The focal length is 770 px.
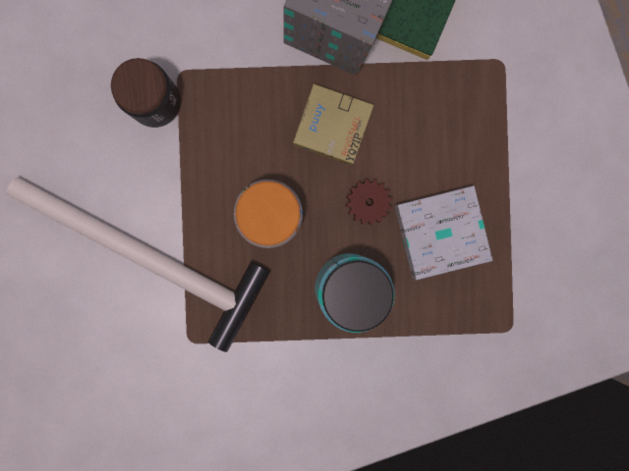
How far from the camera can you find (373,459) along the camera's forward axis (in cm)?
95.1

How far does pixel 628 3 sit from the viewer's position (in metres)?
1.581

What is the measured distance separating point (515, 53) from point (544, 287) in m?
0.289

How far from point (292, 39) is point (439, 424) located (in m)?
0.498

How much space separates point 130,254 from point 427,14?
0.452 metres

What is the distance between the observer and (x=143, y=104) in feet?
2.686

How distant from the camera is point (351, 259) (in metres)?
0.846

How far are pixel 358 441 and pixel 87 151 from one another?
19.09 inches

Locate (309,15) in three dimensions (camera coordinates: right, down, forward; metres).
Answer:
(-0.006, -0.222, 0.776)

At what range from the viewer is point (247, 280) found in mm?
915

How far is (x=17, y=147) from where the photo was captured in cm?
92.7

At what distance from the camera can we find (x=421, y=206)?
36.12 inches

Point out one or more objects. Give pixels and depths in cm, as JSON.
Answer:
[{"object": "box", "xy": [443, 233], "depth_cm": 91.9}, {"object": "hammer", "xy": [153, 261], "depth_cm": 90.9}, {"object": "jar", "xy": [354, 292], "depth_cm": 82.8}]

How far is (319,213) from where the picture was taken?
94.2 cm

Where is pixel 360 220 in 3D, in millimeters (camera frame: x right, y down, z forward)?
(56, -19, 944)
